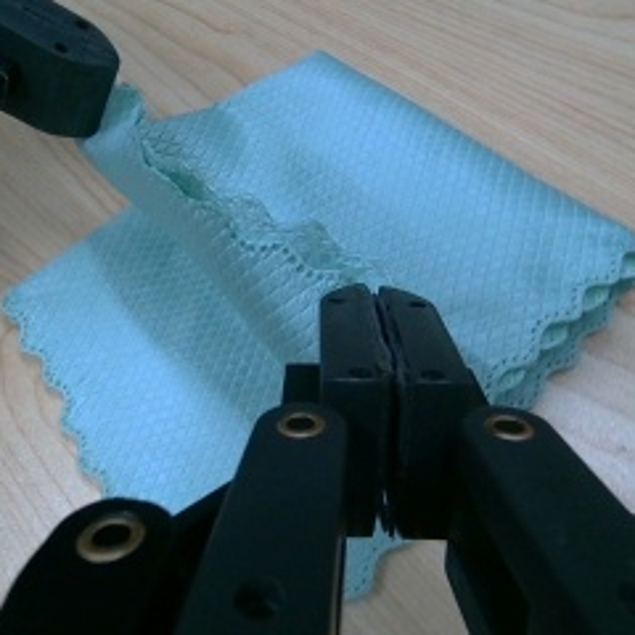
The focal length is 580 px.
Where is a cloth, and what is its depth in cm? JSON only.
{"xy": [427, 186], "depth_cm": 14.1}
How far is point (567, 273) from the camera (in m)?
0.11
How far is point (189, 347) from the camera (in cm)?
14.9
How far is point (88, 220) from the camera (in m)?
0.18
